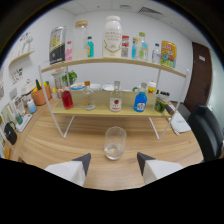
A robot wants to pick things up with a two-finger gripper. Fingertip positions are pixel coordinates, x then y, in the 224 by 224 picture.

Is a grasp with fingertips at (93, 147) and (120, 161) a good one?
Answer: No

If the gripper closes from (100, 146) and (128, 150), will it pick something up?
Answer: No

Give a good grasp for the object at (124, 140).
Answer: [[102, 139], [128, 141]]

